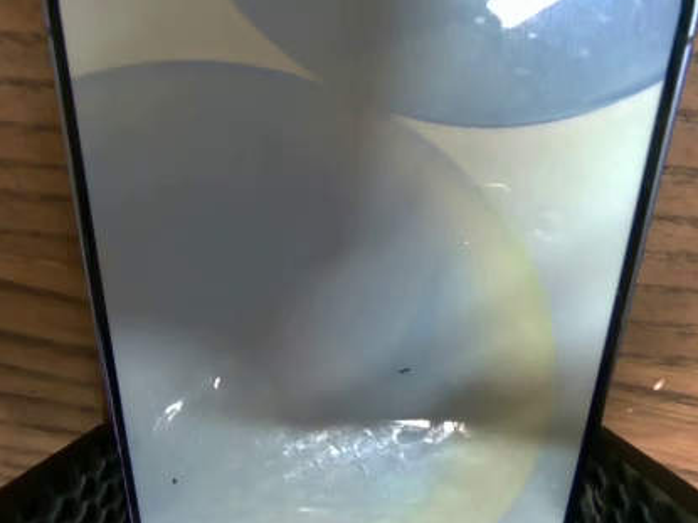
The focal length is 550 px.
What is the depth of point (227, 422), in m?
0.08
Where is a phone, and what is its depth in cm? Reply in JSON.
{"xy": [367, 128], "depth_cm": 6.6}
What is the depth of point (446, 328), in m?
0.08
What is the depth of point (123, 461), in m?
0.09
